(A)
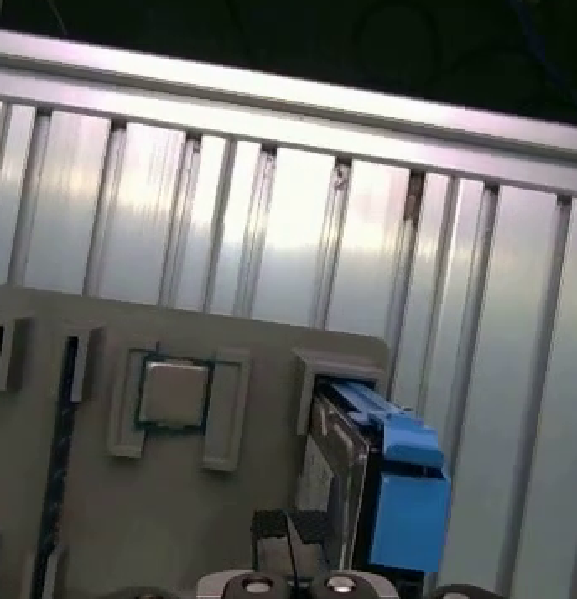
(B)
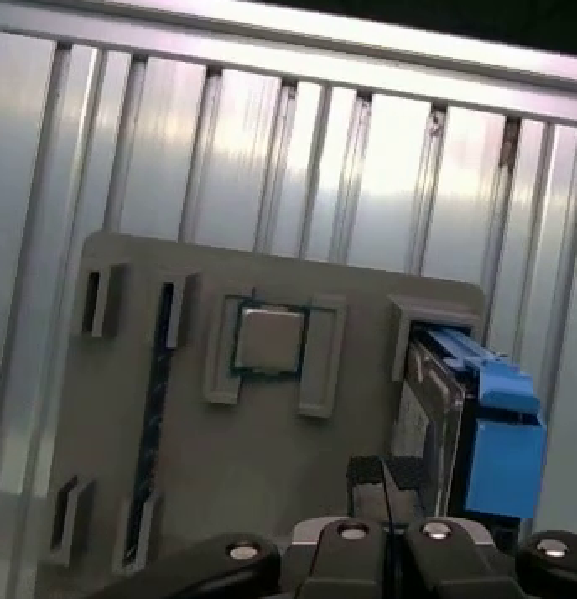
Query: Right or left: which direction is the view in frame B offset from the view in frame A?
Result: left
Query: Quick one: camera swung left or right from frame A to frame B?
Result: left
